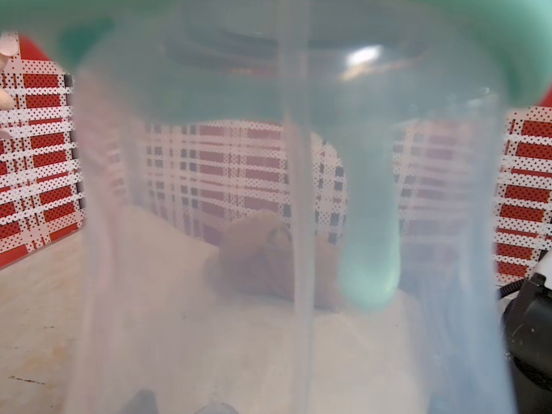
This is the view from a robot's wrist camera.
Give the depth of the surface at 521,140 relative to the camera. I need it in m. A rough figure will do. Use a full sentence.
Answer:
The estimated depth of the surface at 521,140 from the camera is 0.57 m.
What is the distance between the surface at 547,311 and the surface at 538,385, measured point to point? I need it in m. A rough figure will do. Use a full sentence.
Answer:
The surface at 538,385 lies at a distance from the surface at 547,311 of about 0.06 m.
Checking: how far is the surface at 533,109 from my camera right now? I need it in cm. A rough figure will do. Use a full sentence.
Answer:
In camera coordinates, the surface at 533,109 has a depth of 55 cm.
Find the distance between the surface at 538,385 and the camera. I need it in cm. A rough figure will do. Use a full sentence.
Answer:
The surface at 538,385 lies at roughly 30 cm from the camera.
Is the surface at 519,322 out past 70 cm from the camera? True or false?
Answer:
False
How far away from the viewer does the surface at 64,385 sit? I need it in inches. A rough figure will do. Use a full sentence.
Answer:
The z-distance from the camera to the surface at 64,385 is 16 in.
